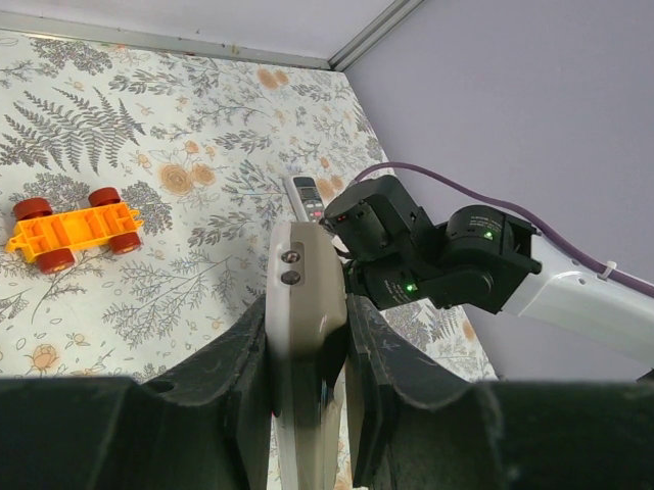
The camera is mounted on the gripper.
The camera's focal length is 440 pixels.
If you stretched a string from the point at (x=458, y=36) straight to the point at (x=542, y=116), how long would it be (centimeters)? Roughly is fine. 21 centimeters.
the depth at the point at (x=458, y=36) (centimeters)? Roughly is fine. 79 centimeters.
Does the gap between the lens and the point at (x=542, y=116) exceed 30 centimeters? Yes.
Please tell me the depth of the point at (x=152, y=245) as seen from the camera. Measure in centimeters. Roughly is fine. 46 centimeters.
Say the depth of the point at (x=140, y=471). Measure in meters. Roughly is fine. 0.04 meters.
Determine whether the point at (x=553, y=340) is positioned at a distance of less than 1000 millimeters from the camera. Yes.
